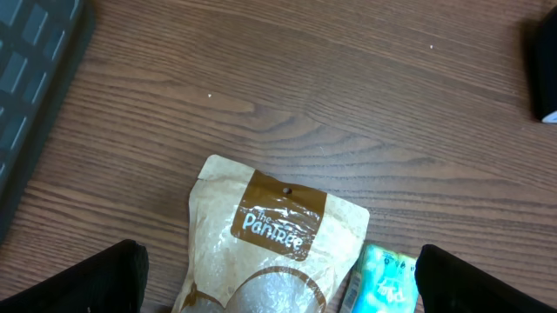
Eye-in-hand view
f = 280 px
Q1. If the small teal packet located at (381, 292) were turned to face the brown Pantree pouch, would it be facing to the right or left in the photo?
A1. Left.

Q2. Would telling the robot to swing its gripper leftward in the camera frame send it away from it or toward it, with respect to the small teal packet located at (381, 292)?
A2. Away from it.

Q3. With y pointing up, when moving the mouse from the small teal packet located at (381, 292) to the brown Pantree pouch, is the vertical offset positive or negative?
A3. Positive.

Q4. If the photo were flipped upside down, which of the small teal packet located at (381, 292) or the brown Pantree pouch would end up nearer the bottom edge?
A4. The brown Pantree pouch.

